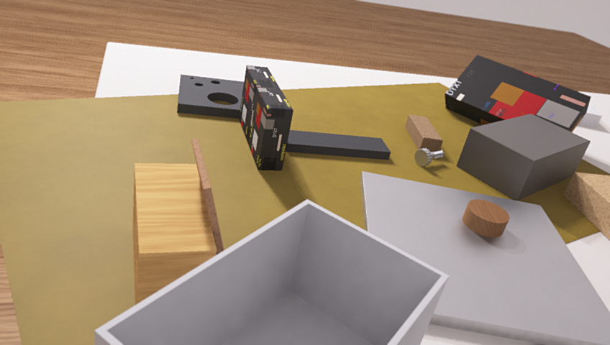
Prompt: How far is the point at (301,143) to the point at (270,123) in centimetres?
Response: 7.5 centimeters

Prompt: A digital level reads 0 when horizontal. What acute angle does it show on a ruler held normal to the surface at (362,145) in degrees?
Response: 90°

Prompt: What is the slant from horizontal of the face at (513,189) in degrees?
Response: 90°

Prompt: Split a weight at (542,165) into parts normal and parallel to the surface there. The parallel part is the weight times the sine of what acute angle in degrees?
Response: 90°

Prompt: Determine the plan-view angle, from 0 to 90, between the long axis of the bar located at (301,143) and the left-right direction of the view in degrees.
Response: 11°

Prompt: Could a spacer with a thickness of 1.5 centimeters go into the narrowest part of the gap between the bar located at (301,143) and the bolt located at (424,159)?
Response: Yes

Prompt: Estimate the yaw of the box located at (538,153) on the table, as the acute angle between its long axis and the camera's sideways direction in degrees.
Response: 40°

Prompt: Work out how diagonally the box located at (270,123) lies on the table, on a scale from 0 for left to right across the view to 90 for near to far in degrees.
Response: 74°

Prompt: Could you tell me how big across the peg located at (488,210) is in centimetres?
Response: 3.7 centimeters

